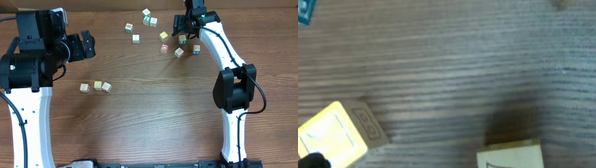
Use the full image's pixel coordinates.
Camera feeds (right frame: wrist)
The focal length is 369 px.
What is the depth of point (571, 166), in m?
0.19
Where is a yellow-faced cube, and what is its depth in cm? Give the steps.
Position in the image: (334, 135)
Edges: (320, 111), (355, 164)
Size in pixels = √((355 − 320)² + (164 − 111)²) = 64 px
Actual size ≈ 3.1 cm
Distance from the camera = focal length × actual size / size in pixels = 369 × 3.1 / 64 = 17.9 cm
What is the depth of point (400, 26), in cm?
21.3
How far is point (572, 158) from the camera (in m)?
0.19
